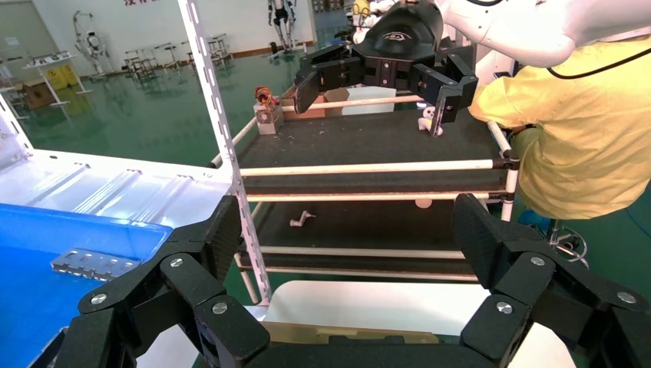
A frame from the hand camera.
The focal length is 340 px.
Measured from the camera, the spot at pixel column 427, row 323 is 27.3 inches away.
Measured from the camera, the spot at pixel column 363, row 198 is 45.6 inches away.
Measured from the camera, the spot at pixel column 368, row 122 is 63.6 inches away.
Measured from the camera, the spot at pixel column 347, row 95 is 79.2 inches away.
Measured from the camera, the spot at pixel column 282, row 205 is 68.0 inches away.
Measured from the camera, the spot at pixel column 467, row 77 is 10.1 inches away.
